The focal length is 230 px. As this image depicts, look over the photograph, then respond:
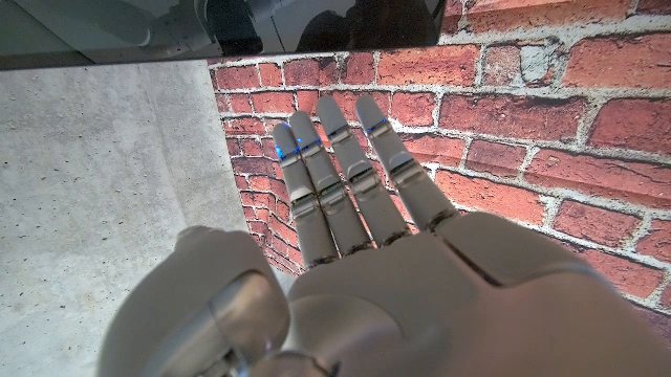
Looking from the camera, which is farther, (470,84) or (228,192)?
(228,192)

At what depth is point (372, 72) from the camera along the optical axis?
1.591 feet

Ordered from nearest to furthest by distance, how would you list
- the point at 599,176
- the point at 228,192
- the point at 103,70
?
the point at 599,176 → the point at 103,70 → the point at 228,192

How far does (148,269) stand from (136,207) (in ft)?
0.699

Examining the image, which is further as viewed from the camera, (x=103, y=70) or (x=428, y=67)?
(x=103, y=70)

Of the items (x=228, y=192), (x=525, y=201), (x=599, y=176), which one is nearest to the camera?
(x=599, y=176)

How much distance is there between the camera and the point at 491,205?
0.440m

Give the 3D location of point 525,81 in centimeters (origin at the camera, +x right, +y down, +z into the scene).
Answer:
(29.6, -15.8, 35.4)

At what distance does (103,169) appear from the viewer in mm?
680

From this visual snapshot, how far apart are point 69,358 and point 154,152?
61.6 centimetres

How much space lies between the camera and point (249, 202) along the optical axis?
974mm

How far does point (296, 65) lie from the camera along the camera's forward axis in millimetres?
602

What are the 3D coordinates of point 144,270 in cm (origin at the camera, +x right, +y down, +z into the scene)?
(-65.0, 24.4, 81.4)

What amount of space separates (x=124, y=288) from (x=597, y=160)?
3.945ft

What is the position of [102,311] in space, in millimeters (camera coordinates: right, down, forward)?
(-723, 341, 739)

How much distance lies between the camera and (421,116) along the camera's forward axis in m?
0.461

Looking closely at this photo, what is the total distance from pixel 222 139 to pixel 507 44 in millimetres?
932

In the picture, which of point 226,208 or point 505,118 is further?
point 226,208

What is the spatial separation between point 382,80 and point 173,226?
0.853 metres

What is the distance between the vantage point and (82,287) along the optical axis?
0.690 meters

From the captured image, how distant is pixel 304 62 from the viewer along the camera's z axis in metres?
0.584

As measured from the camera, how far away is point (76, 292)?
2.230ft

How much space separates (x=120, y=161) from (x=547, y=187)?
3.433 feet
